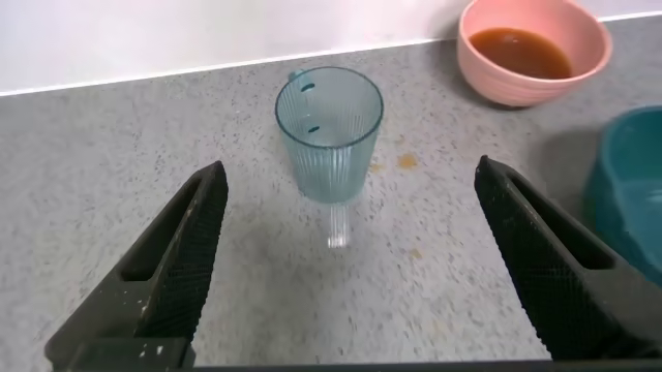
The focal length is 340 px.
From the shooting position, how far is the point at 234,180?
0.355 metres

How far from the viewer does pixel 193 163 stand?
0.368 meters

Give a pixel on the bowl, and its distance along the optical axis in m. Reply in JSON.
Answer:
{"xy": [590, 47], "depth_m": 0.344}

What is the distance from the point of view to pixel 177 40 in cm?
40.7

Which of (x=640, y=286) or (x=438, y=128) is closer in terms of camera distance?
(x=640, y=286)

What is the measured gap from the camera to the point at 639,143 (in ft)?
0.986

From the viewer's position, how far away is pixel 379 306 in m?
0.286

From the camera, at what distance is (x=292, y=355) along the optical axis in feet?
0.884

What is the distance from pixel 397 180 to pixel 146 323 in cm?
30.4

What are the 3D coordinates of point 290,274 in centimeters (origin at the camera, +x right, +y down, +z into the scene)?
(-3.1, 8.1, 30.3)

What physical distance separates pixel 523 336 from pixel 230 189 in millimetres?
298

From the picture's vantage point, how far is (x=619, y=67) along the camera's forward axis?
415 millimetres

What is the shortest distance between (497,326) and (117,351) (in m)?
0.293

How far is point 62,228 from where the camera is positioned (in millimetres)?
334

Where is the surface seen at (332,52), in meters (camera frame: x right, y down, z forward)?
(0.011, -0.178, 0.447)

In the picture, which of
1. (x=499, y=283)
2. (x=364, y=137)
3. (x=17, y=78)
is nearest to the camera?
(x=364, y=137)

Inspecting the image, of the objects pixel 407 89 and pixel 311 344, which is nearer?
pixel 311 344

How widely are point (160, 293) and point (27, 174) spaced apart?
0.420 m

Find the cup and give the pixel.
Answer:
(330, 134)
